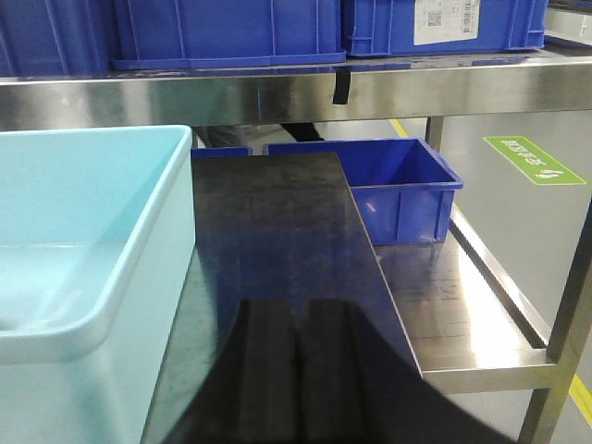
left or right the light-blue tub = Left
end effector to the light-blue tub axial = 26.3 centimeters
